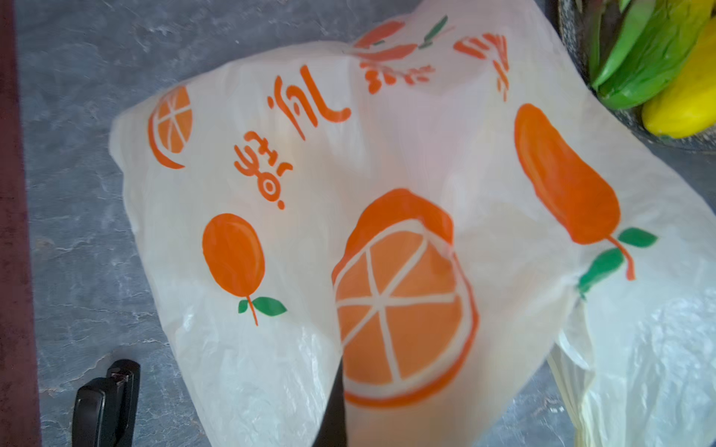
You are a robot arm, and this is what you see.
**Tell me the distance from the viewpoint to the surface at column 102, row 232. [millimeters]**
Around 268 mm

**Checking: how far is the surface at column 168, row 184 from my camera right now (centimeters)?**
Around 14.0 cm

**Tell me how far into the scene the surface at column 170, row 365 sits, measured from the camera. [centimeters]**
Around 27.0 cm

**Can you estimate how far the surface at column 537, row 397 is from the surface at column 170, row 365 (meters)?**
Around 0.393 m

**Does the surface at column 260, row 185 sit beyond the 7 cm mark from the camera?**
Yes

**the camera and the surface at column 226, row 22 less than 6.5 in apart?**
No

